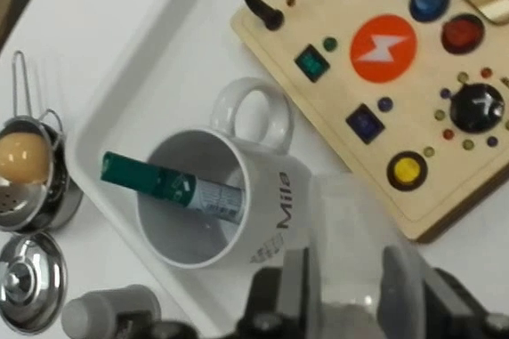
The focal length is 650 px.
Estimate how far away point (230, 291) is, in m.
0.488
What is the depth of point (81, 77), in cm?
58.5
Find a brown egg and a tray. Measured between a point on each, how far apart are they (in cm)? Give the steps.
Brown egg: at (18, 157), depth ≈ 56.3 cm
Tray: at (184, 57), depth ≈ 51.9 cm
Difference across the image ≈ 16.4 cm
Depth difference = 56.3 - 51.9 = 4.4 cm
Straight-line distance = √(difference across the image² + depth difference²) = √(16.4² + 4.4²) = 17.0 cm
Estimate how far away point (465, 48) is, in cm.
37.0
